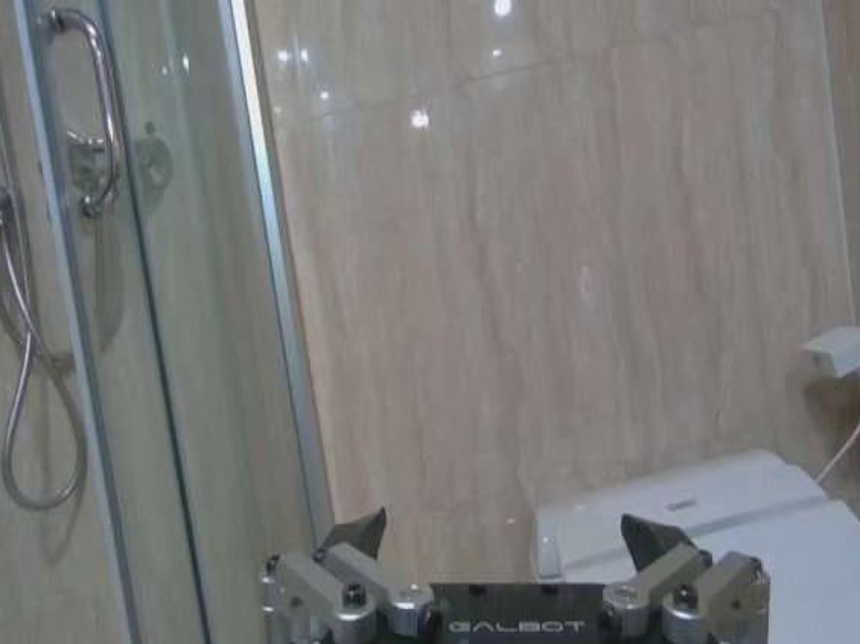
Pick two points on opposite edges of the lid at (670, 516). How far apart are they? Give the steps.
Physical span ≈ 42.2 cm
Endpoints: (532, 554), (810, 478)
Span in pixels = √((810 - 532)² + (554 - 478)²) = 288 px
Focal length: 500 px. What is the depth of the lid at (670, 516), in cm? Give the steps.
Distance from the camera = focal length · physical span / span in pixels = 500 · 42.2 / 288 = 73.3 cm
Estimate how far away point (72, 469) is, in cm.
97.9
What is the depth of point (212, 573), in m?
0.643
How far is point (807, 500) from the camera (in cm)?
68.4
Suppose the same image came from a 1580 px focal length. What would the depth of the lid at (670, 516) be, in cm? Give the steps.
Distance from the camera = focal length · physical span / span in pixels = 1580 · 42.2 / 288 = 231.5 cm
